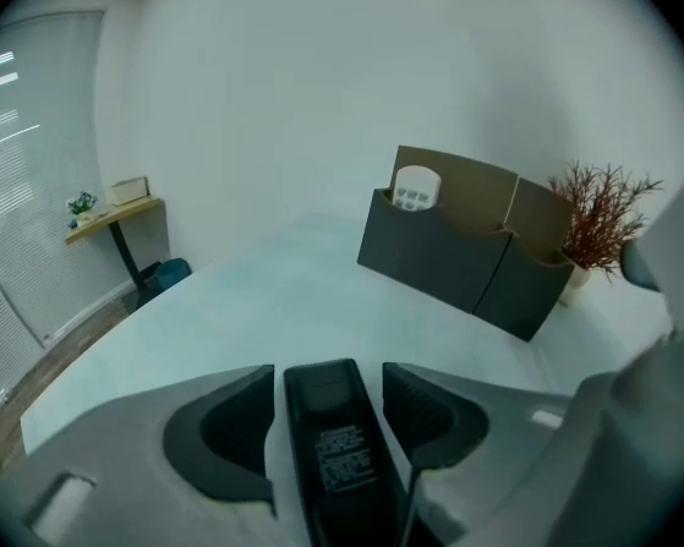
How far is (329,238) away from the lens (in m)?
0.329

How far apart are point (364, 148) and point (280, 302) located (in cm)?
39.0

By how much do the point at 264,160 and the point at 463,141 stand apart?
1.667 ft

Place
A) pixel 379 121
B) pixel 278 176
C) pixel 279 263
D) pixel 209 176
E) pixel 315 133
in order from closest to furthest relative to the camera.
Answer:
pixel 279 263 < pixel 379 121 < pixel 315 133 < pixel 278 176 < pixel 209 176

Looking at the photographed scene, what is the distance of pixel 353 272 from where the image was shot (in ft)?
0.788

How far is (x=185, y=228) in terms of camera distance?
78.5 cm

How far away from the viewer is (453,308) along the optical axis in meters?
0.196

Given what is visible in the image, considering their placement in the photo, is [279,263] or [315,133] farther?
[315,133]

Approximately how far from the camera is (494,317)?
175mm

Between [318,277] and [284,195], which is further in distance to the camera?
[284,195]

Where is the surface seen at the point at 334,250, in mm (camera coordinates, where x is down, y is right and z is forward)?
(-37, -11, 289)

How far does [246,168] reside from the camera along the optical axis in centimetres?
50.5

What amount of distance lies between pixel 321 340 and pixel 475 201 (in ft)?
0.782

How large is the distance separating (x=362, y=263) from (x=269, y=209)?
43.5 cm

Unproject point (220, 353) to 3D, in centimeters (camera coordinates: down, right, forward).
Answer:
(6.1, -9.2, 11.8)

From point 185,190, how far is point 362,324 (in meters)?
1.002

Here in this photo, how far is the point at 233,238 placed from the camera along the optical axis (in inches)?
26.54

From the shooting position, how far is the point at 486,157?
11.41 inches

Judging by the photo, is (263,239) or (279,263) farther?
(263,239)

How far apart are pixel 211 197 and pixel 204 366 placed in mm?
767

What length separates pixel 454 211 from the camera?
212 mm

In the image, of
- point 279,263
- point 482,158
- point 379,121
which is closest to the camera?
point 279,263

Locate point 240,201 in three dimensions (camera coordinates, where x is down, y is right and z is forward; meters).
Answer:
(-0.257, -0.353, 0.574)
